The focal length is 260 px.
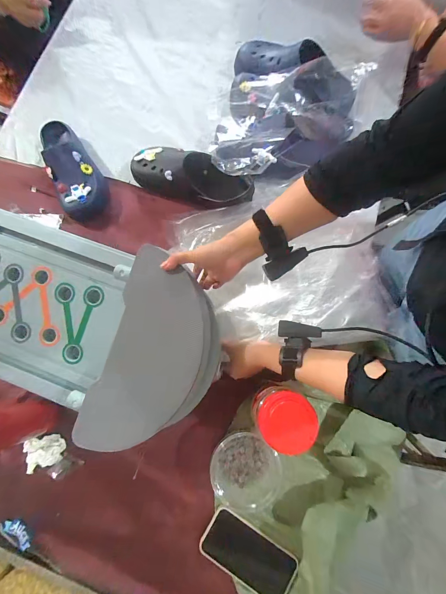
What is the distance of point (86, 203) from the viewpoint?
0.562 meters

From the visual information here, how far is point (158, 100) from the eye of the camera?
666 millimetres

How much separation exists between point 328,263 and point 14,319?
0.596 meters

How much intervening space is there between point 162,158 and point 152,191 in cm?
7.2

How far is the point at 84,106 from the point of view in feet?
2.139

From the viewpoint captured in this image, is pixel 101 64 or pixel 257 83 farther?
pixel 101 64

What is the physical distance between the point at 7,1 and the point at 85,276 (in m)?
0.732

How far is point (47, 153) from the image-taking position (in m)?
0.542

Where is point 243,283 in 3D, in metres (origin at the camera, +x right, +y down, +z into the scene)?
(0.042, -0.028, 0.556)

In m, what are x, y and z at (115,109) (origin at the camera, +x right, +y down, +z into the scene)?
(-0.269, -0.467, 0.658)

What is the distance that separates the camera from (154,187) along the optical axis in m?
0.593

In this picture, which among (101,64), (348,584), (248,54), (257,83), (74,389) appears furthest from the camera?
(348,584)

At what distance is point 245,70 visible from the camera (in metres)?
0.618

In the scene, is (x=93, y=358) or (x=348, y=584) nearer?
(x=93, y=358)

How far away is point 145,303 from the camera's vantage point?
16.71 inches

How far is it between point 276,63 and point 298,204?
1.576 feet

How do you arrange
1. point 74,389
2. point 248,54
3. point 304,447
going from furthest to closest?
point 248,54, point 74,389, point 304,447

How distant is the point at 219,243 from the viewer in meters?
0.406

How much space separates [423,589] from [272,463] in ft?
3.458

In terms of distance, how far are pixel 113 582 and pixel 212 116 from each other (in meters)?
0.933

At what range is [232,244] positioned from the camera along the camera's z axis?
0.398m

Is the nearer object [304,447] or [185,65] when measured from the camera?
[304,447]

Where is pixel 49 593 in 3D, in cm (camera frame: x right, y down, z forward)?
(-26.8, 46.0, 40.8)
